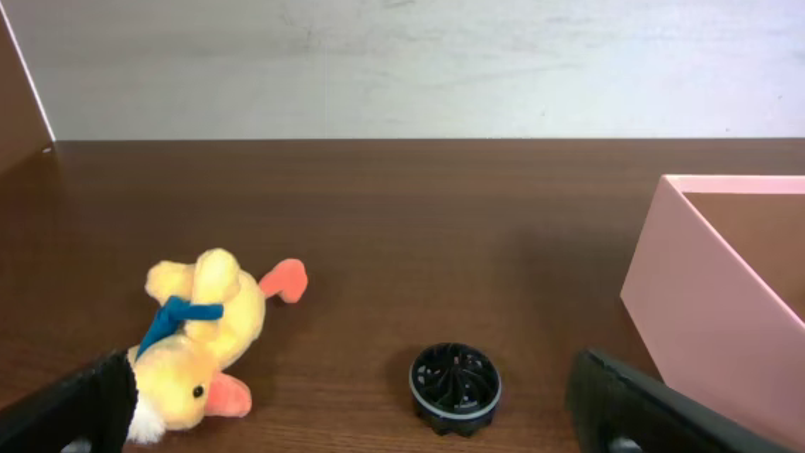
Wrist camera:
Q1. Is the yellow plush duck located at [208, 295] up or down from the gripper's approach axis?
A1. down

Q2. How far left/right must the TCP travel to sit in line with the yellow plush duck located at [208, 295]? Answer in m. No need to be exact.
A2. 0.09 to the left

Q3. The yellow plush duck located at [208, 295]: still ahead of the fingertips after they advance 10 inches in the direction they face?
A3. No.

